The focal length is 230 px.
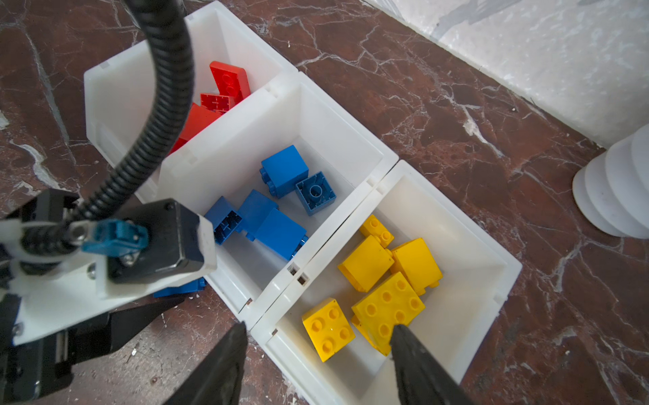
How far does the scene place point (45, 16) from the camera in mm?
314

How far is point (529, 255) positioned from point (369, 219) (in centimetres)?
19.8

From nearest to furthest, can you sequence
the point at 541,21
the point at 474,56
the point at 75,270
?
the point at 75,270, the point at 541,21, the point at 474,56

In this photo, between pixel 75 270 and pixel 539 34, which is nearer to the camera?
pixel 75 270

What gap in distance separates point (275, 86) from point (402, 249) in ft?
0.60

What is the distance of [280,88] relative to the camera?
20.8cm

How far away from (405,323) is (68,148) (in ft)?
1.27

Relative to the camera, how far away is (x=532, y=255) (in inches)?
10.43

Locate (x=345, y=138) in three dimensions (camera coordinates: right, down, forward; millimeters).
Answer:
(28, -57, 214)

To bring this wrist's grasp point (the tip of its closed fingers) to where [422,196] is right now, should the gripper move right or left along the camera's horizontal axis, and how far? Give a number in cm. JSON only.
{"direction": "right", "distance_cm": 8.8}

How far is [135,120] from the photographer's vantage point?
245 mm

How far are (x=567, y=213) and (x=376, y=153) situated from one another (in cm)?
28.1

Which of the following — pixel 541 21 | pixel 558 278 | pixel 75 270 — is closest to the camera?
pixel 75 270

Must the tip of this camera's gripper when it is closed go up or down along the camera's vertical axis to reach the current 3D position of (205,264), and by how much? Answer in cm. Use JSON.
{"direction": "up", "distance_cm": 2.2}

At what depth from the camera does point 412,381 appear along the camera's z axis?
0.07m

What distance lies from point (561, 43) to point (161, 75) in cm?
48.2

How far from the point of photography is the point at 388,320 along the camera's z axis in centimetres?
18.0

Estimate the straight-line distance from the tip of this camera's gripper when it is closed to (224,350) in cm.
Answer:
3.5

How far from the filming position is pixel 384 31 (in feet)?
1.18

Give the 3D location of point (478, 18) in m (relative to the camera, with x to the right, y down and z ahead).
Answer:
(0.244, -0.260, 0.343)

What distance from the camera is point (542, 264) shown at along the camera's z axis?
0.861ft

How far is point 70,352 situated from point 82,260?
0.227 ft

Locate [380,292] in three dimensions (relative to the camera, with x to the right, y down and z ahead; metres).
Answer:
(0.053, 0.068, 0.187)

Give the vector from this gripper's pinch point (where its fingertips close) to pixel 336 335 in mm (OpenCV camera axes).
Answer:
(17, 49, 88)

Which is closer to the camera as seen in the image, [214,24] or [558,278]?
[214,24]

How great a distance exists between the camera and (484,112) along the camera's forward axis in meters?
0.33
